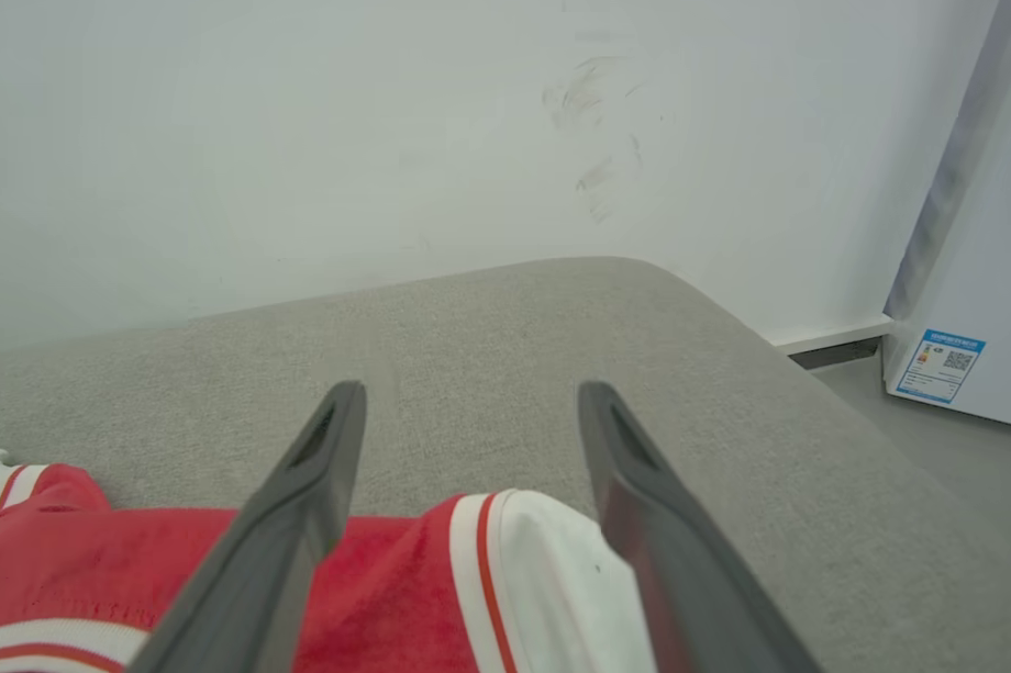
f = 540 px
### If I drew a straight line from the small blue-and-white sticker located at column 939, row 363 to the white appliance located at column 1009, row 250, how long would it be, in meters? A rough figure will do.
0.18 m.

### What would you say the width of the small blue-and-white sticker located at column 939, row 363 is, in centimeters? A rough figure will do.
8 cm.

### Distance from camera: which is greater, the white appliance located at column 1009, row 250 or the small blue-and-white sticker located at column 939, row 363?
The small blue-and-white sticker.

